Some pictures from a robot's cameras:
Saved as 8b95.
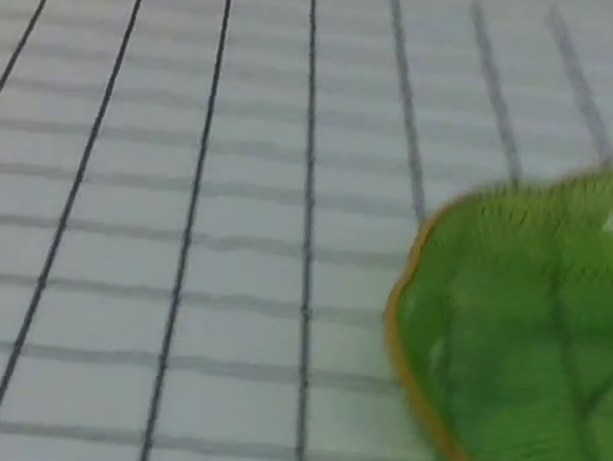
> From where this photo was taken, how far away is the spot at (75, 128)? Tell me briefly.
Estimated at 53.5 cm.
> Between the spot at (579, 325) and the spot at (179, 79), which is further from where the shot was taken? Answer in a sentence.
The spot at (179, 79) is further.
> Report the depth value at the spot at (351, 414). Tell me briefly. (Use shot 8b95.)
Maybe 38.9 cm.
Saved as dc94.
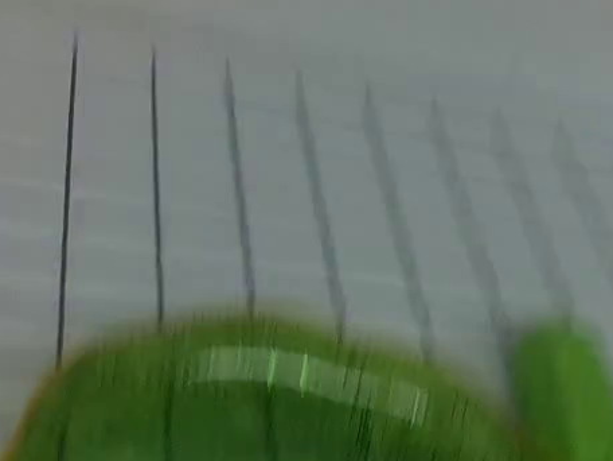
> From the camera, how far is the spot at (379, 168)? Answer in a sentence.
I'd estimate 74.9 cm.
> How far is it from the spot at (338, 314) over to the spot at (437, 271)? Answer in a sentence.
That's roughly 8.1 cm.
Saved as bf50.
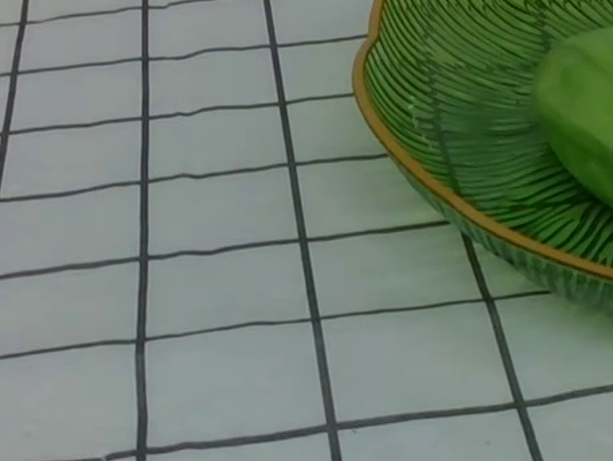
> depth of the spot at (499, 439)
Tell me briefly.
Roughly 28.9 cm from the viewpoint.
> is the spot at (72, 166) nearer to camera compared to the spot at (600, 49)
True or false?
False
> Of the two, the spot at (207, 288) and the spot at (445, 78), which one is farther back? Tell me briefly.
Looks like the spot at (445, 78).
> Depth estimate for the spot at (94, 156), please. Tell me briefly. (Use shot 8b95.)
51.5 cm or so.
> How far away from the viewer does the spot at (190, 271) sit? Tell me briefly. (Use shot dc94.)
Maybe 62.1 cm.
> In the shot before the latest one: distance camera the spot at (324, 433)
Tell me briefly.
Somewhere near 55.0 cm.
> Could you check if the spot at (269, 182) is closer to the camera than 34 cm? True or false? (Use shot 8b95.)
False
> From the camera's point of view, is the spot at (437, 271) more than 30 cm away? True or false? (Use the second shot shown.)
True
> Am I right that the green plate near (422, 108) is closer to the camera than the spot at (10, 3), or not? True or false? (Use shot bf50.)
True
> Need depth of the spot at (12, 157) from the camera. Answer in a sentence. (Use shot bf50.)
That's 40.8 cm.
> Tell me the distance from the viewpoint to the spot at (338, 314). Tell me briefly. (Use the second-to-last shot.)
Maybe 63.1 cm.
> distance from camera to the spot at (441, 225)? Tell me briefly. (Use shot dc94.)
Approximately 72.2 cm.
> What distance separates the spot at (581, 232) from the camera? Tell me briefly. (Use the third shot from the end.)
Roughly 45.4 cm from the viewpoint.
